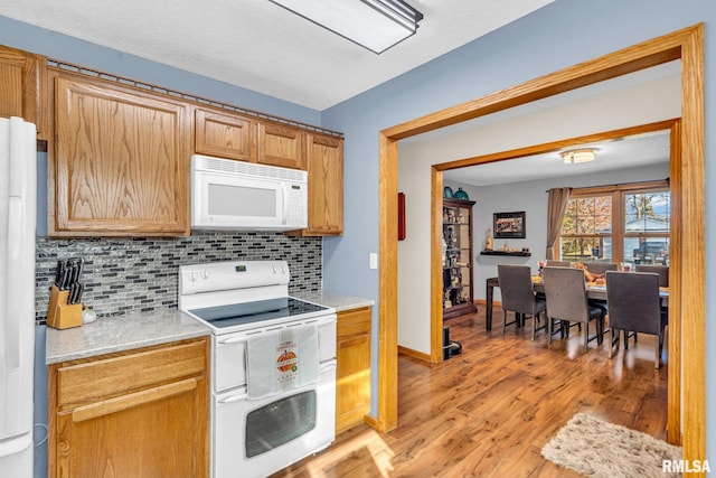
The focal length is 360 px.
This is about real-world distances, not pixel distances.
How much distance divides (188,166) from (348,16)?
3.98 feet

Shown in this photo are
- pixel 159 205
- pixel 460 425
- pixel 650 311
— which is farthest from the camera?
pixel 650 311

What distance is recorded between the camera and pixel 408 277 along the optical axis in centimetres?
418

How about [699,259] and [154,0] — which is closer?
[699,259]

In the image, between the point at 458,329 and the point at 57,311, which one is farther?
the point at 458,329

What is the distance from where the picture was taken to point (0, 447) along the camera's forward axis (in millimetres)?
1145

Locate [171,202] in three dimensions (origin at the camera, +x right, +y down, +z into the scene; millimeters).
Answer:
(-1070, -212, 2061)

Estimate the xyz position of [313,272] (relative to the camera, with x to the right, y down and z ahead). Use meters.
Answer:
(-0.37, 0.28, 3.04)

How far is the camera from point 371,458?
2172 mm

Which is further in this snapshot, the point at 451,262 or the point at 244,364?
the point at 451,262

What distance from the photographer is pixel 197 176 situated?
2084 millimetres

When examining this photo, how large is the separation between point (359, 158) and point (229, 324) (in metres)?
1.48

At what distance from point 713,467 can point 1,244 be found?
97.7 inches

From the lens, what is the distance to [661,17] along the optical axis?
1.36 m

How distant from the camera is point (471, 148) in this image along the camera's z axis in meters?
3.72

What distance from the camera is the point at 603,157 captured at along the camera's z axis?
4809 mm

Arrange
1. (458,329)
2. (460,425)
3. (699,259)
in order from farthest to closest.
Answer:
1. (458,329)
2. (460,425)
3. (699,259)

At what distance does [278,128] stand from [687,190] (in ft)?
7.14

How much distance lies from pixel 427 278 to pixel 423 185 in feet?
3.46

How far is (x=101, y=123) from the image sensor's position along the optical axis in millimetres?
1842

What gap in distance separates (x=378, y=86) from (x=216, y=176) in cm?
128

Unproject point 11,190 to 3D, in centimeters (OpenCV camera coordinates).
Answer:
(-109, -15, 113)

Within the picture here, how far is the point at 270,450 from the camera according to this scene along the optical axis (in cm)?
202
